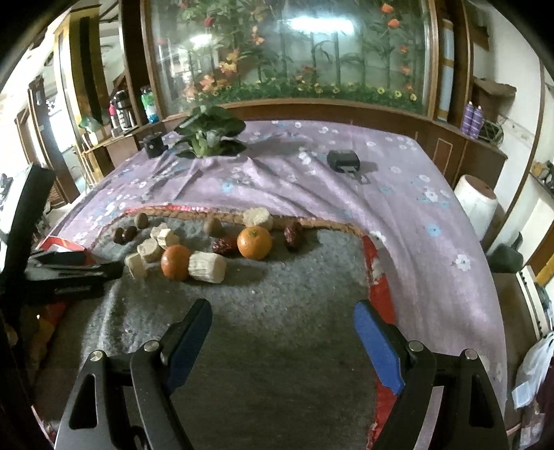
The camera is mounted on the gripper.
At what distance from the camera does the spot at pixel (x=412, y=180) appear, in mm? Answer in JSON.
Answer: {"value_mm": 301}
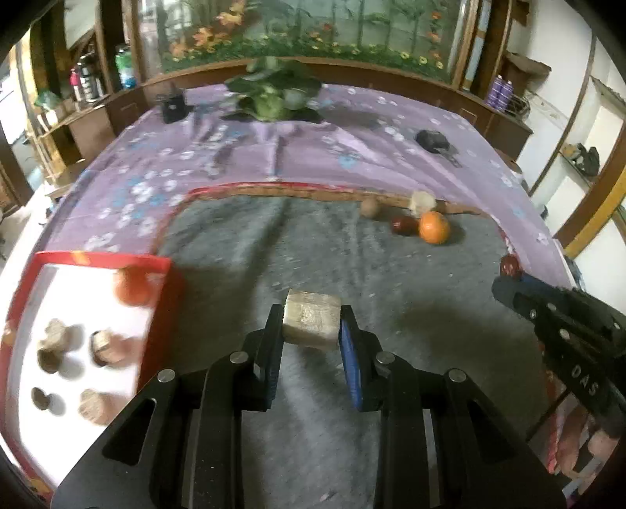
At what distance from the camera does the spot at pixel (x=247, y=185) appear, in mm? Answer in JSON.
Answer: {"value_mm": 241}
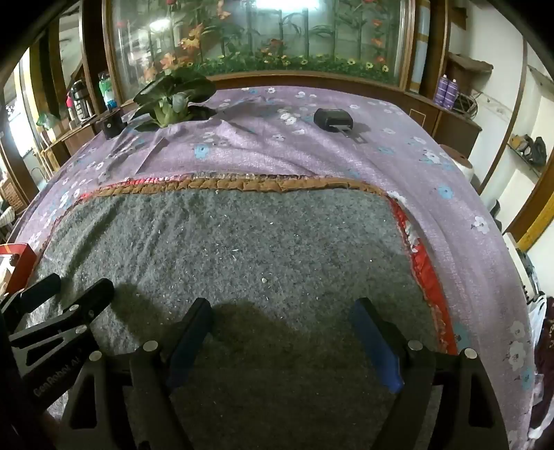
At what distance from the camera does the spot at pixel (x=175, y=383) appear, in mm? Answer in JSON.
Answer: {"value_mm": 57}
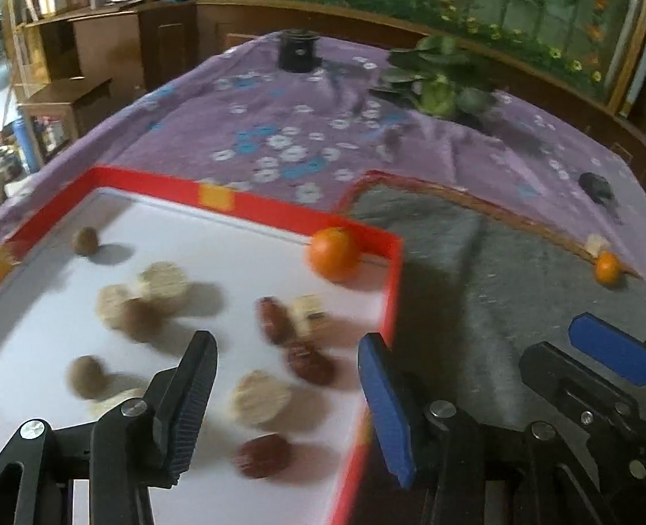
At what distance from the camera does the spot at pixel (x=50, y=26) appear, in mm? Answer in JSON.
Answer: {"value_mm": 1161}
